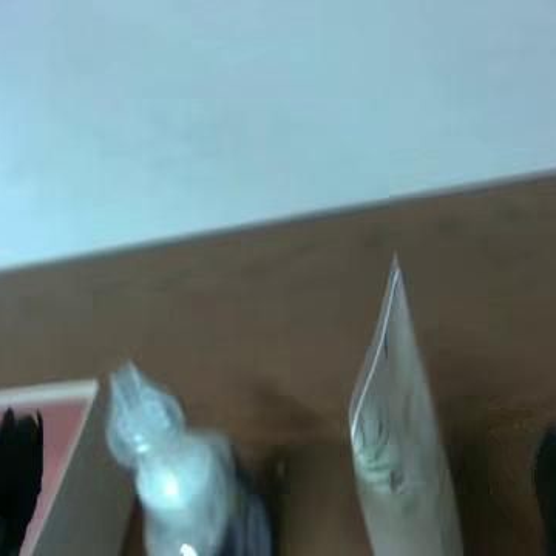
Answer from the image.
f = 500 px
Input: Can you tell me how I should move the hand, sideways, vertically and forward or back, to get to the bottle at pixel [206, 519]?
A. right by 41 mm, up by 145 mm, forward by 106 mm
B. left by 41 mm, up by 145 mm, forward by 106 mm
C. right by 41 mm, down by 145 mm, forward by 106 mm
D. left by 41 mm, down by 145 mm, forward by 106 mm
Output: D
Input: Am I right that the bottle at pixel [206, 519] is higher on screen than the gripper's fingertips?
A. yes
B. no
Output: B
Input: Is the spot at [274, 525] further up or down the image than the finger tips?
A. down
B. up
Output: A
